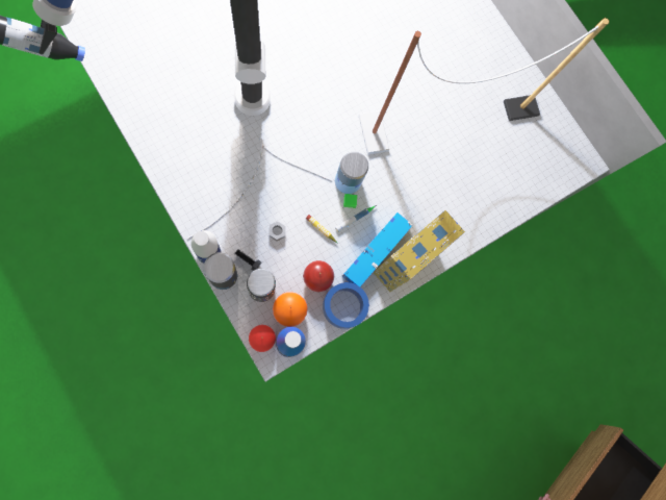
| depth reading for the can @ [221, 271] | 4.1 ft |
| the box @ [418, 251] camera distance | 4.0 ft |
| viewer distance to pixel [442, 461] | 7.2 ft |
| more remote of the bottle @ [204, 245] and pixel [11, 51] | pixel [11, 51] |
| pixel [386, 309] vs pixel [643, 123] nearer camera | pixel [643, 123] |
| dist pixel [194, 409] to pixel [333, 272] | 3.5 ft |
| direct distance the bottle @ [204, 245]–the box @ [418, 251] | 1.4 ft |
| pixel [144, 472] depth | 6.8 ft |
